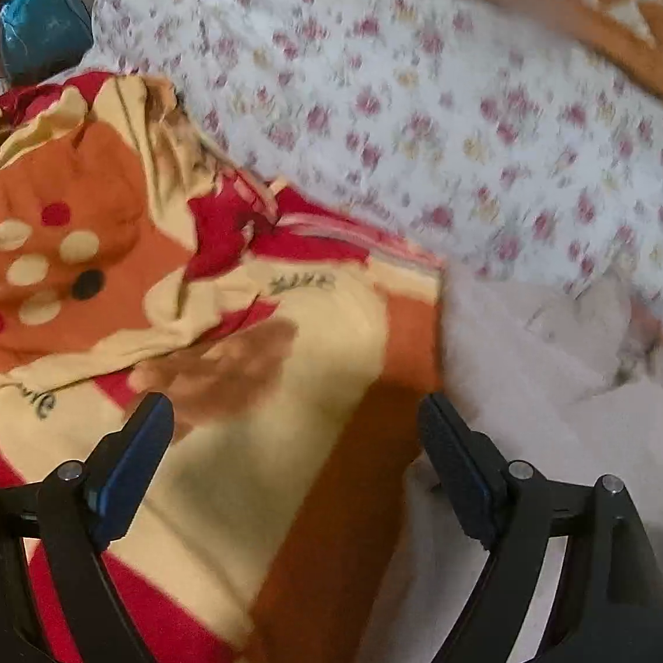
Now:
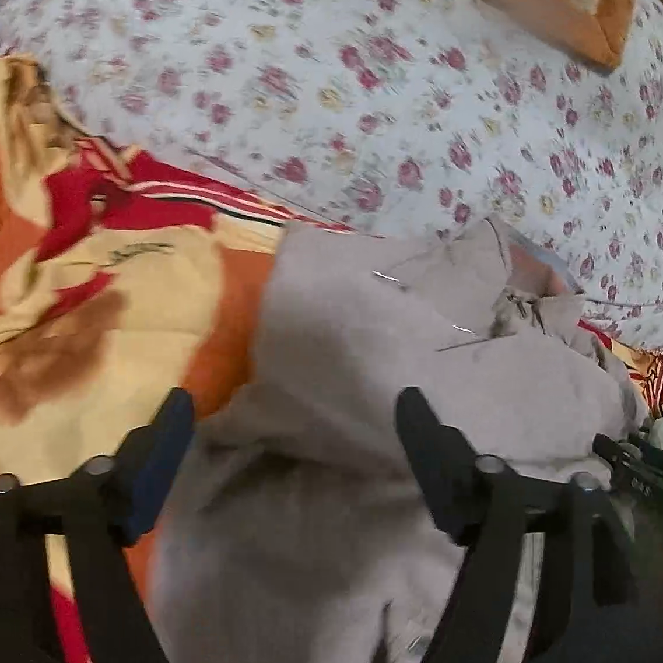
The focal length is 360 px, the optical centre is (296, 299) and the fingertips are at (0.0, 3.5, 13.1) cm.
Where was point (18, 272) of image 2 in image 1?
[170, 288]
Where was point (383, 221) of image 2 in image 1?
[521, 272]
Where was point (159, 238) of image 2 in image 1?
[317, 273]
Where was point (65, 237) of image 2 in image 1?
[215, 260]
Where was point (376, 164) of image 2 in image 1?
[516, 217]
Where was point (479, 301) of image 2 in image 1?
[606, 351]
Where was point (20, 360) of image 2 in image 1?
[169, 378]
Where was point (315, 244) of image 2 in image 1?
[473, 290]
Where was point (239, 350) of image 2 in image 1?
[408, 389]
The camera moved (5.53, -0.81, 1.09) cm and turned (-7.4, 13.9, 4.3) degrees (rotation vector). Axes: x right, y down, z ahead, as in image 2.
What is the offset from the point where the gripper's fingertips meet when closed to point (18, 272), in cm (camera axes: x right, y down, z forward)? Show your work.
In image 1: (170, 288)
Lens distortion: too large to triangulate
Estimated depth ≈ 21.5 cm
Right of the camera ≈ -21.2 cm
Down from the camera ≈ -2.1 cm
From the fingertips = (right, down, depth) − fingertips = (-21.2, -2.1, 21.5) − (0.0, 3.5, 13.1) = (-21.2, -5.6, 8.4) cm
Between the fingers? no
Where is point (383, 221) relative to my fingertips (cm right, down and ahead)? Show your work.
In image 1: (521, 272)
Lens distortion: too large to triangulate
Estimated depth ≈ 33.8 cm
Right of the camera ≈ 8.6 cm
Down from the camera ≈ -7.5 cm
From the fingertips = (right, down, depth) − fingertips = (8.6, -7.5, 33.8) − (0.0, 3.5, 13.1) = (8.6, -11.0, 20.7) cm
Between the fingers? no
